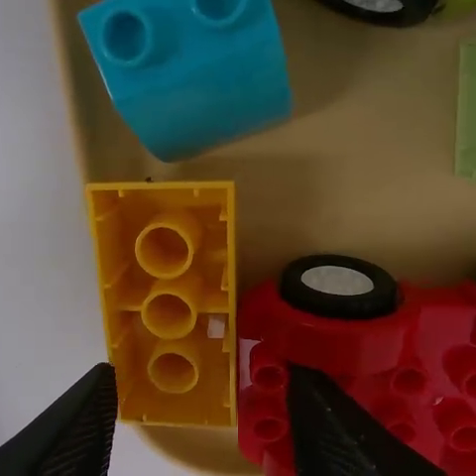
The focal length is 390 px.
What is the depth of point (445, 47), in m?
0.091
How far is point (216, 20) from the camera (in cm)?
6.4
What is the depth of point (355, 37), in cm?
9.2
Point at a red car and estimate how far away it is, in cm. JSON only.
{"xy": [391, 342], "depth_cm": 7.8}
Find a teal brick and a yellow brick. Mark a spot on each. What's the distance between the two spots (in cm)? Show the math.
Teal brick: at (197, 74), depth ≈ 7.0 cm
Yellow brick: at (171, 249), depth ≈ 8.9 cm
Offset across the image ≈ 3.3 cm
Depth offset = 8.9 − 7.0 = 1.9 cm
Distance = √(offset across the image² + depth offset²) = √(3.3² + 1.9²) = 3.8 cm
